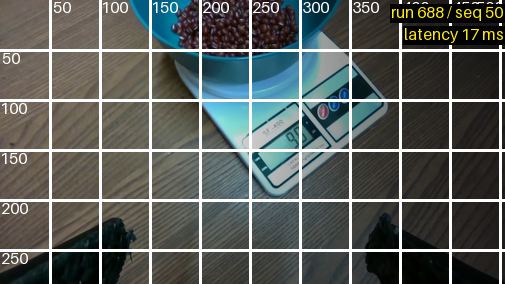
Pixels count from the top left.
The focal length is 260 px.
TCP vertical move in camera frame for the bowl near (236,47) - up
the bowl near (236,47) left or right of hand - left
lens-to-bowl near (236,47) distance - 233 mm
